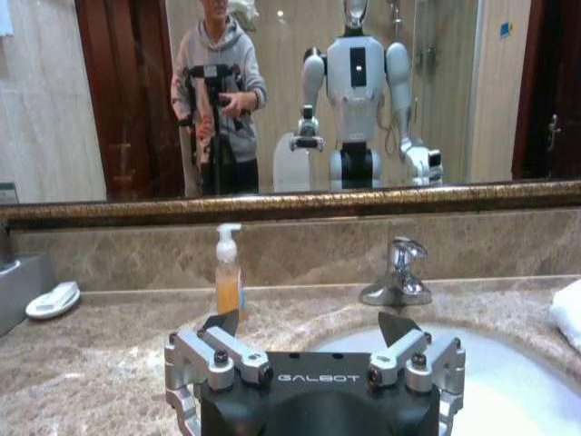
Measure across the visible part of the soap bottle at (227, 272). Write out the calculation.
Real size ≈ 4.3 cm
Opposite edges: (215, 273), (241, 272)
Size in the image = √((241 − 215)² + (273 − 272)²) = 26 px
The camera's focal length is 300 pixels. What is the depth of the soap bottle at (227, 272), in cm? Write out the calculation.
Depth = focal length × real size ÷ size in the image = 300 × 4.3 ÷ 26 = 49.6 cm
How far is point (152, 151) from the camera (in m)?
1.657
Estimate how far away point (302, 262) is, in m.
0.594
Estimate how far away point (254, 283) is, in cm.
60.6
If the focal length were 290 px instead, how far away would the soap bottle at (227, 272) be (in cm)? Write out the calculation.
Depth = focal length × real size ÷ size in the image = 290 × 4.3 ÷ 26 = 48.0 cm
